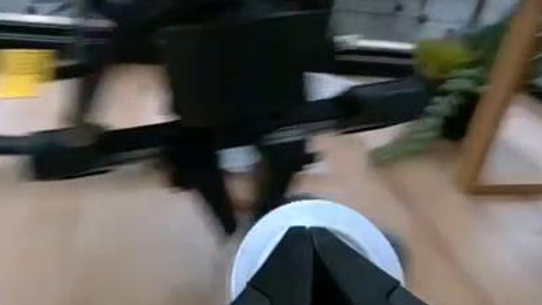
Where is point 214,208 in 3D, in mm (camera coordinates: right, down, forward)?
(-25, 25, 201)

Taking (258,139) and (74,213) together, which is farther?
(74,213)

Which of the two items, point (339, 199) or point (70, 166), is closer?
point (70, 166)

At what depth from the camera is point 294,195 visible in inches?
11.77

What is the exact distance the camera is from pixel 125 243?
0.250 m

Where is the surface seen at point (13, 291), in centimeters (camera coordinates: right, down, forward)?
(-12.4, 6.7, 21.0)

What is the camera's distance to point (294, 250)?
8.7cm

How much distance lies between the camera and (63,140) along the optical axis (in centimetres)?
18.0

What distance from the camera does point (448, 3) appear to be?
3.830 meters

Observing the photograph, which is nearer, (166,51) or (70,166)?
(166,51)

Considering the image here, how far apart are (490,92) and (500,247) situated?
0.110 metres

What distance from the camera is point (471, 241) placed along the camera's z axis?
296mm

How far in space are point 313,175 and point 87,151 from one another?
19.4cm

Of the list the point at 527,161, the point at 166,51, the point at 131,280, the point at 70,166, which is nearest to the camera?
the point at 166,51

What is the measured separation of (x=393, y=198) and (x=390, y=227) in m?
0.037

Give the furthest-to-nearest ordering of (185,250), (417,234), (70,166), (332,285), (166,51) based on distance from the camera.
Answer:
1. (417,234)
2. (185,250)
3. (70,166)
4. (166,51)
5. (332,285)

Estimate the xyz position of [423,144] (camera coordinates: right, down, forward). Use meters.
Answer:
(0.138, -0.007, 0.409)

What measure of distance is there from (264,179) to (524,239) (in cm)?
21.2

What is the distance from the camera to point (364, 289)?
0.071m

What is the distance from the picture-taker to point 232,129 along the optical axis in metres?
0.188

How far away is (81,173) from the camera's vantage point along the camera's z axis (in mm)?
189

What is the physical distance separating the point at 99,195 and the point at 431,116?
293 millimetres

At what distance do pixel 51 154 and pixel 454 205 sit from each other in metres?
0.277
